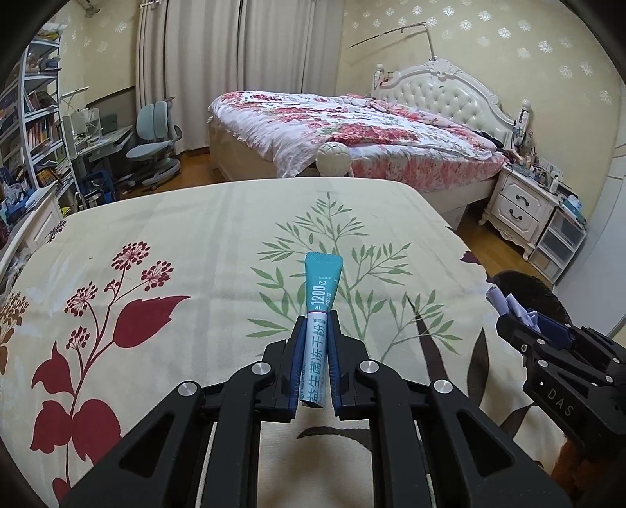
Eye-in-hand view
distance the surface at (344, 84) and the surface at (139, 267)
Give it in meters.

3.528 m

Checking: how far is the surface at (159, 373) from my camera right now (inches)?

5.5 in

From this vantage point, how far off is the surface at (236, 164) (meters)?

1.252 m

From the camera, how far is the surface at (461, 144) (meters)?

1.059 m

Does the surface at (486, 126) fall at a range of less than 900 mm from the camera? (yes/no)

No

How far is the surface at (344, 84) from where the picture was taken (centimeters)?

265.3 cm

